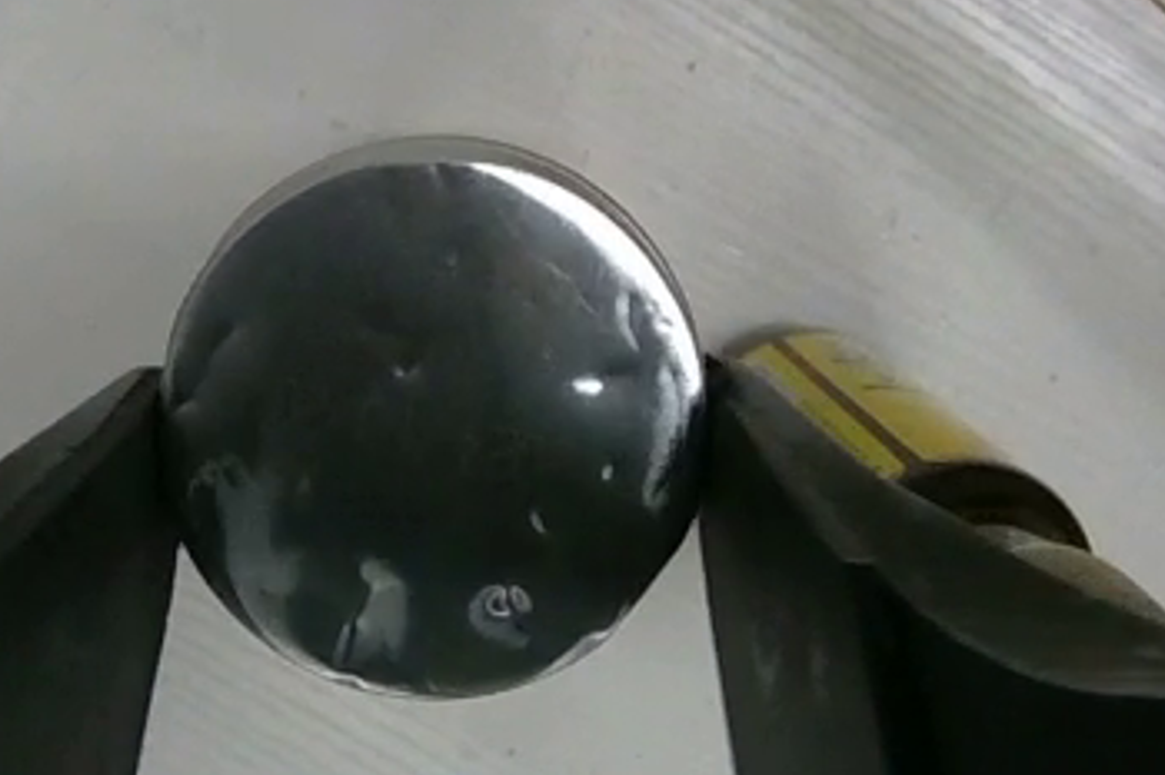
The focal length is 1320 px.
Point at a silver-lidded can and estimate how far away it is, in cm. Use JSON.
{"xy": [434, 374], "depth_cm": 12.6}
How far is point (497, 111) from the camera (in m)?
0.279
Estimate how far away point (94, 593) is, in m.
0.107
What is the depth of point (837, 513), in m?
0.097
